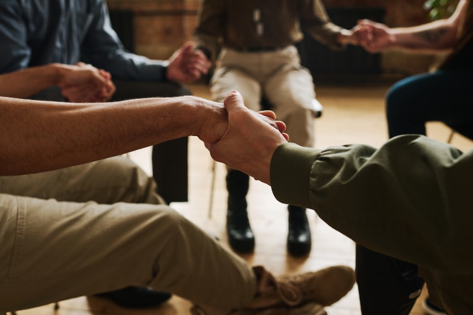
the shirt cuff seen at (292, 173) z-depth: 5.0 ft
